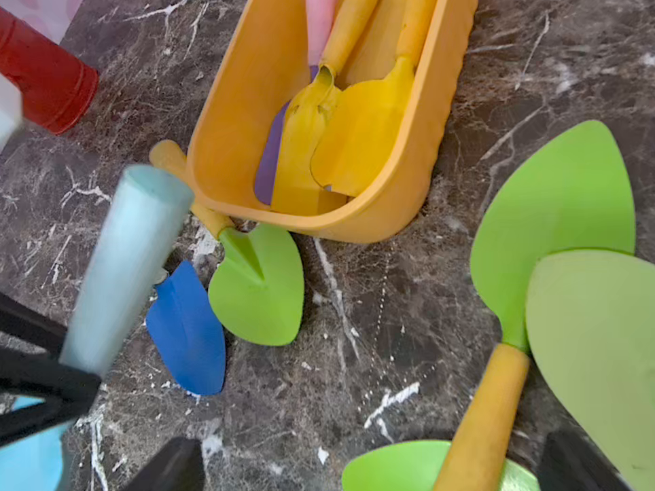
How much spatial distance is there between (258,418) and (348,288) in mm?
93

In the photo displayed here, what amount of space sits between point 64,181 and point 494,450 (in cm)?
52.0

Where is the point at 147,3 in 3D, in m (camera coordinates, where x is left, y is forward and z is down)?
(0.229, 0.580, -0.291)

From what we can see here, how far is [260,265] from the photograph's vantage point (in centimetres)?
33.0

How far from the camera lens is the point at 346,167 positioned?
0.282 metres

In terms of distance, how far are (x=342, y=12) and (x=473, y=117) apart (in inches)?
5.08

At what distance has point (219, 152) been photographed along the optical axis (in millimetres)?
324

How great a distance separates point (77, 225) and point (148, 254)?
0.373 meters

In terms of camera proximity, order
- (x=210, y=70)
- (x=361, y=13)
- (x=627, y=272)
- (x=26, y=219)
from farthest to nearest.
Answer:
(x=26, y=219) > (x=210, y=70) > (x=361, y=13) > (x=627, y=272)

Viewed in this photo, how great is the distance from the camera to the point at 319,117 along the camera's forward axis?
12.14 inches

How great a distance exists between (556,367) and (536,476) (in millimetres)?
47

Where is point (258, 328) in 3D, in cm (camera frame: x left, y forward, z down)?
(4.5, 31.5, 5.0)

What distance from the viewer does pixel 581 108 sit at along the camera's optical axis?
24.1 cm

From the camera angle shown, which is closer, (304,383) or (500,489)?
(500,489)

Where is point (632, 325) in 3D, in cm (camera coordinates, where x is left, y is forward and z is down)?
(-13.5, 19.5, 3.2)

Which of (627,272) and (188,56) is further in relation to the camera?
(188,56)

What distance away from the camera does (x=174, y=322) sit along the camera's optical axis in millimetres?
354

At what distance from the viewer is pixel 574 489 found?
8.3cm

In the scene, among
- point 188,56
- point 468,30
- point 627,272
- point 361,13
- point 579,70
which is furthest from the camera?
point 188,56

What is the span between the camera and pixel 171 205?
0.163 metres

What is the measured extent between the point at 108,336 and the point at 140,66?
434mm

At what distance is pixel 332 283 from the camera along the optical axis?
0.974 ft

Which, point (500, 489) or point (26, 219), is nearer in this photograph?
point (500, 489)
